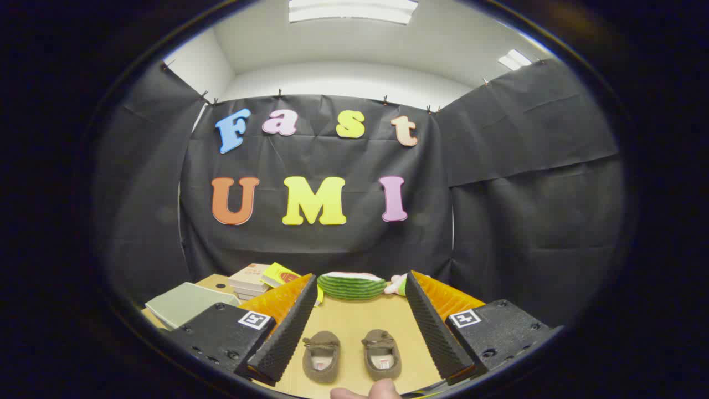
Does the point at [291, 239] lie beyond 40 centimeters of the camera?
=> yes
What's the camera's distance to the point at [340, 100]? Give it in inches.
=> 44.7
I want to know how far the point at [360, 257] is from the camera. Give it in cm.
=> 101.9
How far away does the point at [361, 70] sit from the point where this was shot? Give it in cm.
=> 125.1
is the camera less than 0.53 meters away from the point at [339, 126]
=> no
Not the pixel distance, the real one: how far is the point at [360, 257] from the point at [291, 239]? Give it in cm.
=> 41.3
